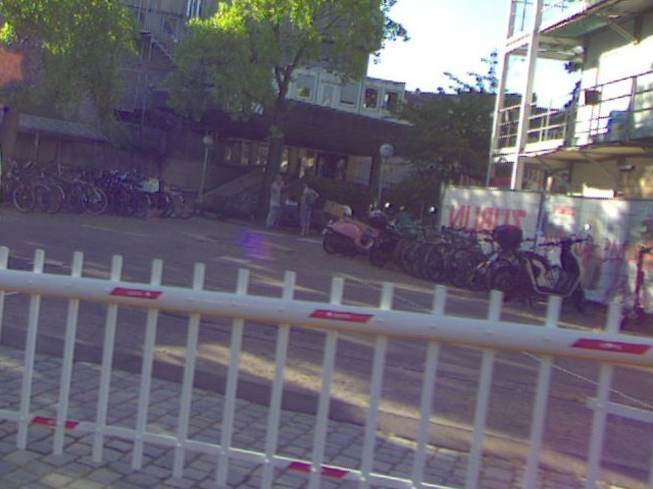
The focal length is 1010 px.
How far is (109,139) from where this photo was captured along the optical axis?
45867mm

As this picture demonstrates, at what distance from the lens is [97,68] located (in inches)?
1075

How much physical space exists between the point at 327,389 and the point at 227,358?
38.8 inches

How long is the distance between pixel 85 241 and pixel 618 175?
11.8m

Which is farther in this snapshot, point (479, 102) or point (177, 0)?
point (177, 0)

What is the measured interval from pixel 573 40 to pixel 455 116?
10103mm

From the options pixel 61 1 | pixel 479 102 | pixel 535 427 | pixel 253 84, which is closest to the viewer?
pixel 535 427

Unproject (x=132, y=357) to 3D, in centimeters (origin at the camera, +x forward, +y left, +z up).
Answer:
(821, 160, -90)

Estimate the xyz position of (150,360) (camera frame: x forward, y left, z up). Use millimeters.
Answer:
(8198, 1443, -914)

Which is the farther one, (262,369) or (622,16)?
(622,16)

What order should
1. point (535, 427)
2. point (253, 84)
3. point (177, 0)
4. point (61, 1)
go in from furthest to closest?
point (177, 0) > point (253, 84) > point (61, 1) > point (535, 427)

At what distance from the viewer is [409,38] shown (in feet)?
121

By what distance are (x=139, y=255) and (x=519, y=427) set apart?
9371 millimetres

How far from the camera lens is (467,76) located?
36.0 metres

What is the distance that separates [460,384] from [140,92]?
47.3 m

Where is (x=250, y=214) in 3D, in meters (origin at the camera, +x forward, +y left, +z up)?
(37.59, 2.89, 1.05)

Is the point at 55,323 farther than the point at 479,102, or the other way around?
the point at 479,102

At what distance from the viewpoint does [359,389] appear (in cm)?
842

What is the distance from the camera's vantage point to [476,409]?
8.37 meters

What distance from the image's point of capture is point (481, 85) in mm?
38022

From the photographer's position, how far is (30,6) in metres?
24.7

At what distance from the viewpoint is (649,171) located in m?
18.6

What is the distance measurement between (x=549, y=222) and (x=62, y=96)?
13.0 meters
